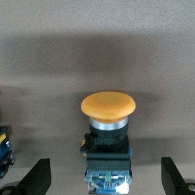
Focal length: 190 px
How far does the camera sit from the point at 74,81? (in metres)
0.153 metres, roughly.
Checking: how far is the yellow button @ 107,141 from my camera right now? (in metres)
Estimated at 0.138 metres.
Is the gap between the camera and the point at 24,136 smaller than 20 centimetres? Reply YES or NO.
YES
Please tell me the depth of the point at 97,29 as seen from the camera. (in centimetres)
Roughly 13.8 centimetres.
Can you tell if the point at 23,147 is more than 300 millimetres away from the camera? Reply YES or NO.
NO
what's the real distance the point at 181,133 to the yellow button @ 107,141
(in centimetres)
About 6.9 centimetres apart.
